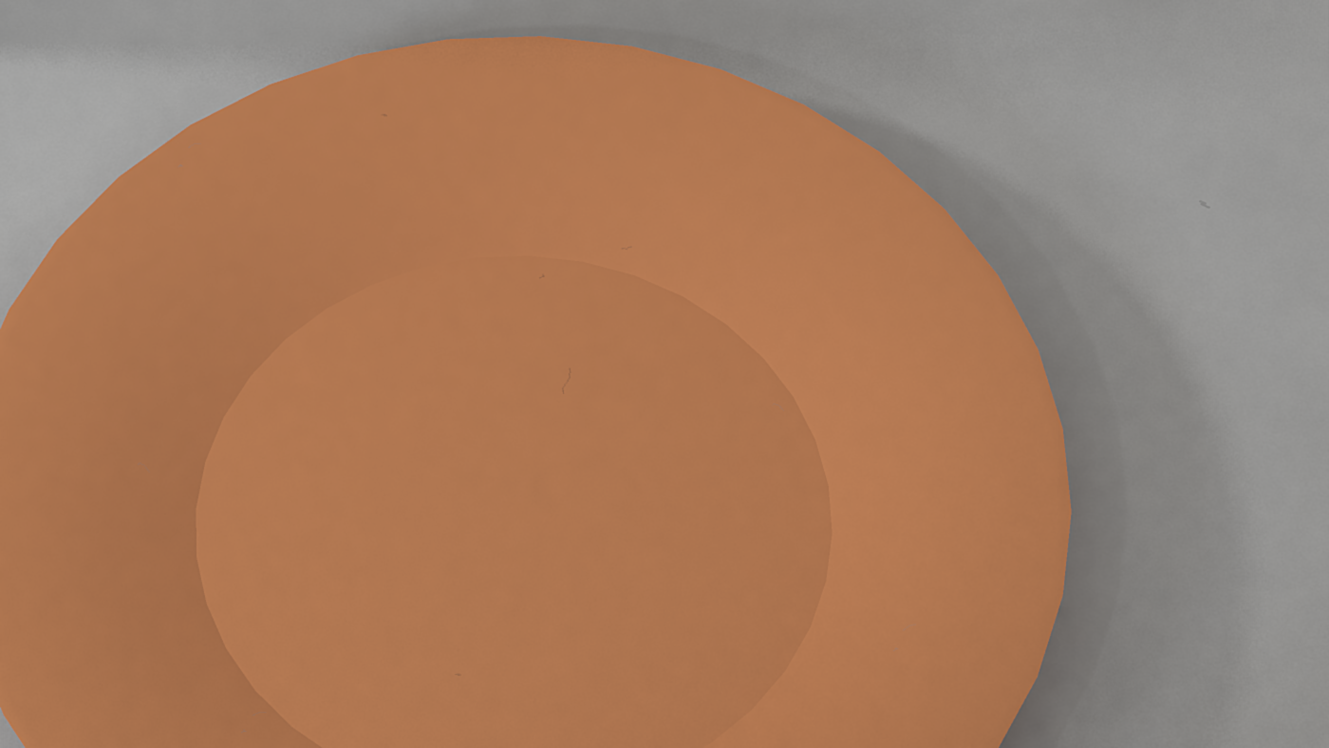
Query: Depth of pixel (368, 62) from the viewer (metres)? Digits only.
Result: 1.33
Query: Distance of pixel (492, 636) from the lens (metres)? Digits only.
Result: 1.27
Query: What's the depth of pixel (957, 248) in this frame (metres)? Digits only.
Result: 1.31
